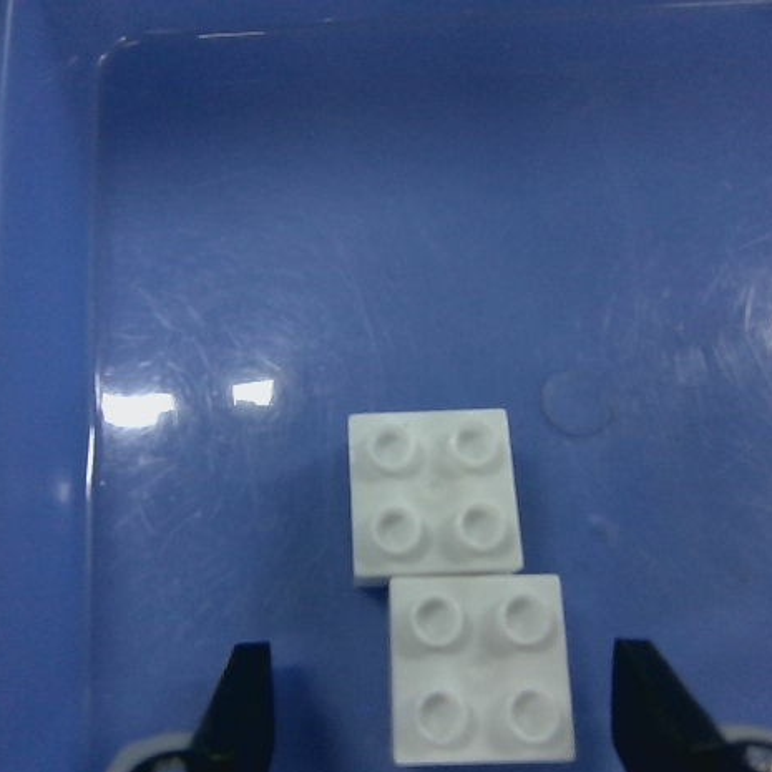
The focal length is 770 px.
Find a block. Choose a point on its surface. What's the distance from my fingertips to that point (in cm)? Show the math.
Where the fingertips would meet: at (440, 676), depth ≈ 16.0 cm
Block: at (482, 696), depth ≈ 13.7 cm
Ahead = object depth - fingertip depth = 13.7 - 16.0 = -2.3 cm
Right of the fingertips ≈ 0.6 cm
Down from the fingertips ≈ -0.5 cm
Straight-line distance = sqrt(ahead^2 + right^2 + down^2) = sqrt((-2.3)^2 + 0.6^2 + (-0.5)^2) = 2.4 cm
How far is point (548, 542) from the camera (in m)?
0.169
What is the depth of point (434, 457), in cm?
15.4
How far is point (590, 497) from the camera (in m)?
0.172
